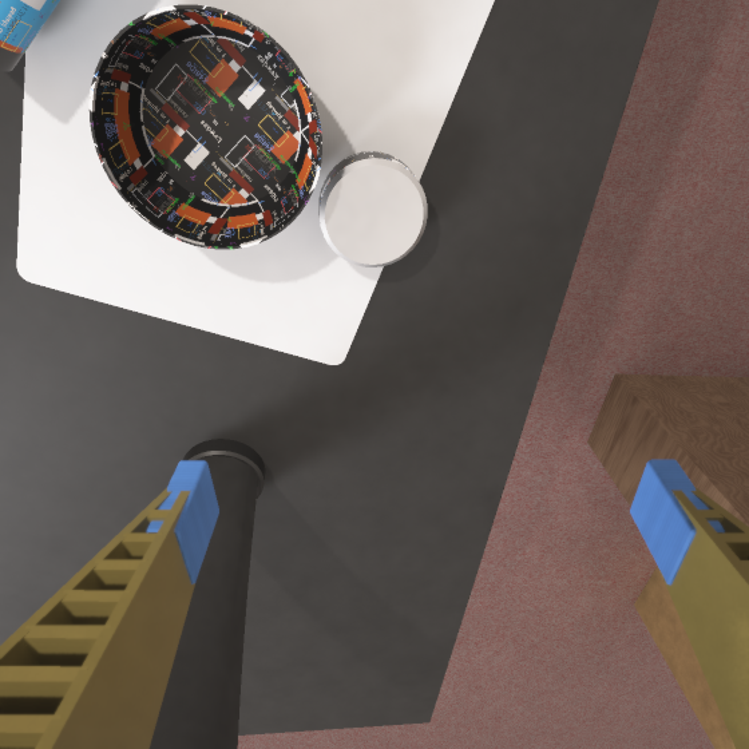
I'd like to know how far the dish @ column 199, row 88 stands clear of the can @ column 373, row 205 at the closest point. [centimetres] 1.3 cm
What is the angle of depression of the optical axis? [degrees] 56 deg
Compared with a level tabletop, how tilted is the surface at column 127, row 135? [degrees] 68 deg
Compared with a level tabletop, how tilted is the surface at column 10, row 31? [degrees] 59 deg
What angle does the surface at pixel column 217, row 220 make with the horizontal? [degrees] 69 deg
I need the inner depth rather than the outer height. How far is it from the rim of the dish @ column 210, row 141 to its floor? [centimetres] 5.9 cm
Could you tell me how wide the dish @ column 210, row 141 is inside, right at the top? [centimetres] 14.2 cm
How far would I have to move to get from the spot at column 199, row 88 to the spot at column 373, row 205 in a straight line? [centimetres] 14.7 cm
